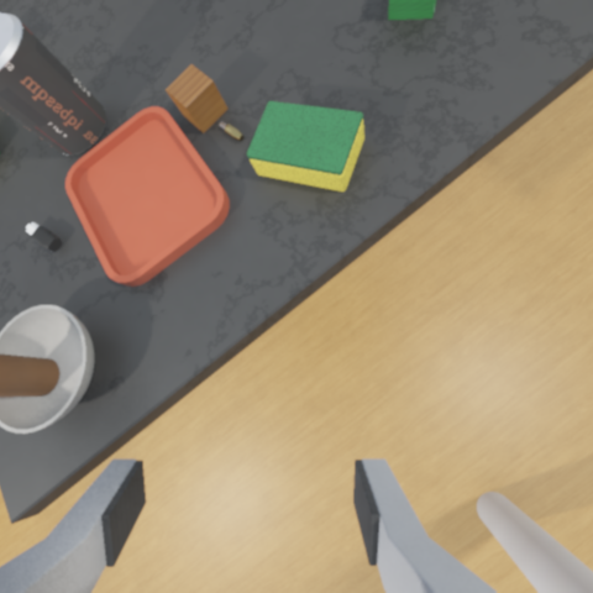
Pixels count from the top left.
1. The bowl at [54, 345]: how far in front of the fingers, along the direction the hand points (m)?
0.233 m.
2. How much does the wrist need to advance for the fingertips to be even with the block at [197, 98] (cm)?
26.8 cm.
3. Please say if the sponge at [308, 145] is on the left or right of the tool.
Right.
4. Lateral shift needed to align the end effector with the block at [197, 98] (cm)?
Left 7.1 cm.
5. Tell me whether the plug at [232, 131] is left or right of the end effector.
Left.
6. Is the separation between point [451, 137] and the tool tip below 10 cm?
Nope.
